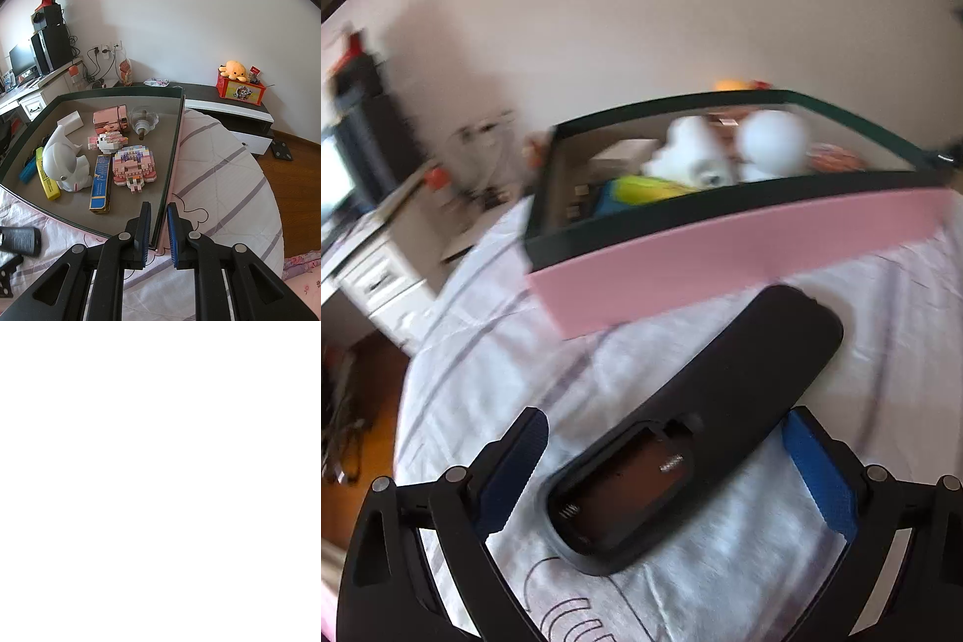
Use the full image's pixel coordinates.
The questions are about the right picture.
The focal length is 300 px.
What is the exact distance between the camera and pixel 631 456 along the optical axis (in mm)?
96

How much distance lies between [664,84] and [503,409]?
50.09 inches

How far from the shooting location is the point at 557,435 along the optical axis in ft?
0.38

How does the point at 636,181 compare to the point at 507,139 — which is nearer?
the point at 636,181

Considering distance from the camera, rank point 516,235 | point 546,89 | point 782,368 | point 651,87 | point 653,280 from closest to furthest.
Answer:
point 782,368, point 653,280, point 516,235, point 546,89, point 651,87

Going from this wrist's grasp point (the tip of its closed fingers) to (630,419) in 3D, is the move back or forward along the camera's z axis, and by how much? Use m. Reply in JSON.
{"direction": "back", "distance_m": 0.026}

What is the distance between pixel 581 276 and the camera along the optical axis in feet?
0.41

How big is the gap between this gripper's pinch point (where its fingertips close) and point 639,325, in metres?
0.04

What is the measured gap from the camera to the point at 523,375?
0.455 ft

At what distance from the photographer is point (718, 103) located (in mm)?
264

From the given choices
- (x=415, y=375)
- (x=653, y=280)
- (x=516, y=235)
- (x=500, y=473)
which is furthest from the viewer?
(x=516, y=235)

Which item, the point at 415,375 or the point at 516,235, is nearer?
the point at 415,375

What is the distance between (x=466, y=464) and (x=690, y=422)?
0.10 meters

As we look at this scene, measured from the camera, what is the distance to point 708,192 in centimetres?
11.1

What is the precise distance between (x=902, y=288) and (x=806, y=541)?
0.14 m

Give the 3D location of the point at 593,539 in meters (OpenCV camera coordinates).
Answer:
(-0.018, 0.072, 0.081)

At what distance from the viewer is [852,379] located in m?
0.10

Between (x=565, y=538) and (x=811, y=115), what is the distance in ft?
1.28

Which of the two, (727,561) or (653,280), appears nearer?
(727,561)

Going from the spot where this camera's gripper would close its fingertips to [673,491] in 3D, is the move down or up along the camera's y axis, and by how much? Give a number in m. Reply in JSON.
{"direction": "down", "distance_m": 0.019}

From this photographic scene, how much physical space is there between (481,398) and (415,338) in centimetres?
102.9

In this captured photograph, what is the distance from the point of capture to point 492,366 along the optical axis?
0.15 metres

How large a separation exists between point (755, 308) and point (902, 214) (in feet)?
0.42

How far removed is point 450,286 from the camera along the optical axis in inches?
8.28

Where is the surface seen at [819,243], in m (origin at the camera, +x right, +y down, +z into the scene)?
(0.092, -0.041, 0.136)

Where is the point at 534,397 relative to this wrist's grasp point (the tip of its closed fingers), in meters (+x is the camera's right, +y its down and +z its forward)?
(-0.058, -0.002, 0.000)

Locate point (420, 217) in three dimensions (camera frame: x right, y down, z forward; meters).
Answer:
(-0.730, -0.334, 0.755)
